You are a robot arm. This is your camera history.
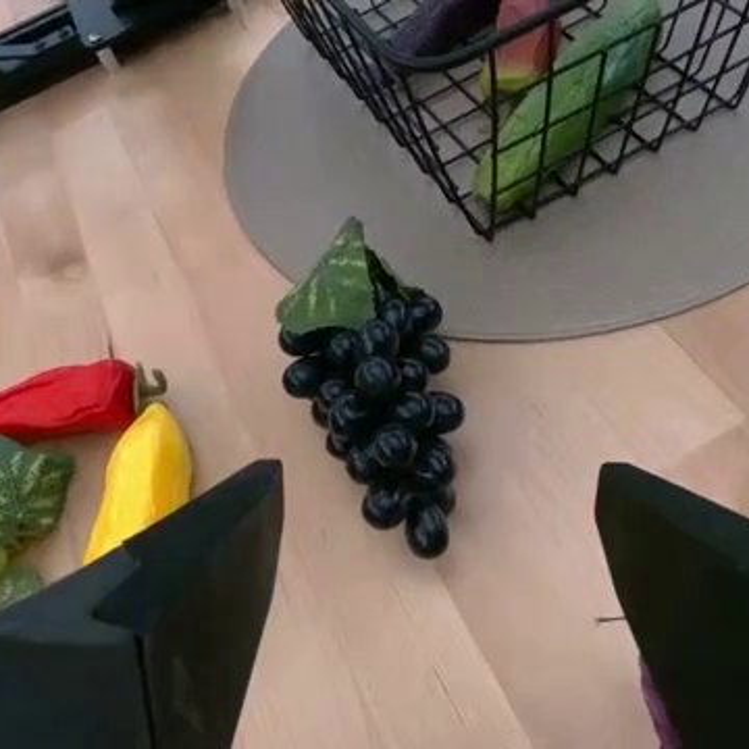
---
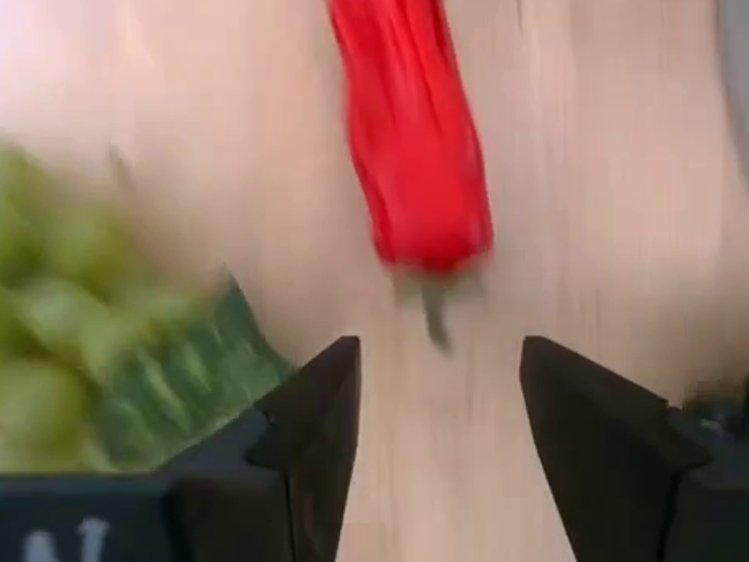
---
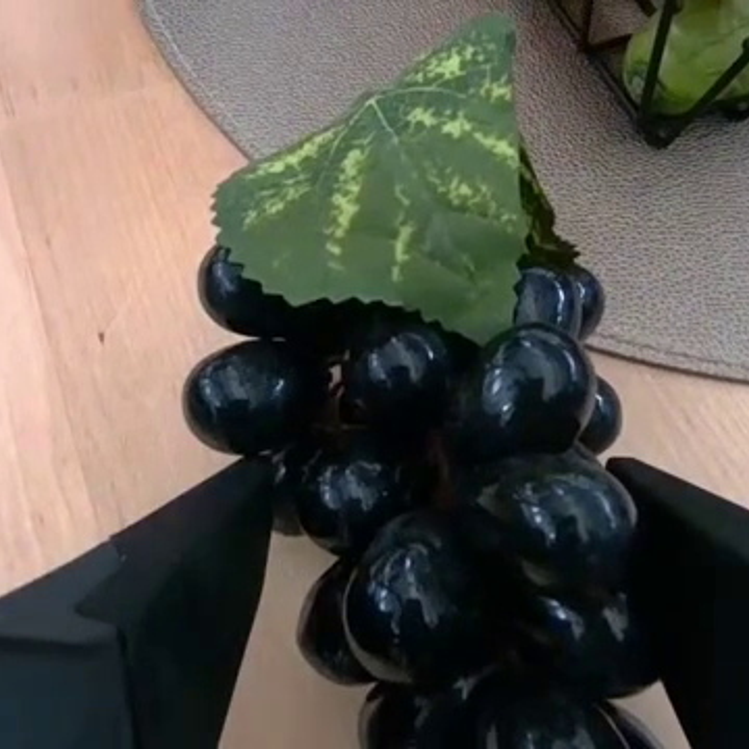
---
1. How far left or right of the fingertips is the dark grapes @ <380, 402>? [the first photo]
left: 0.4 in
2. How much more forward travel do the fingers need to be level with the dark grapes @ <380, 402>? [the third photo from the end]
approximately 5.5 in
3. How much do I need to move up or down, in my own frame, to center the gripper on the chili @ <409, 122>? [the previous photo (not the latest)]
up: 1.7 in
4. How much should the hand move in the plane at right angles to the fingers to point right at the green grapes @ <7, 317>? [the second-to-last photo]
left: 4.0 in / up: 0.1 in
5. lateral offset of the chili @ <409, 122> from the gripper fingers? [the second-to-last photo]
left: 0.3 in
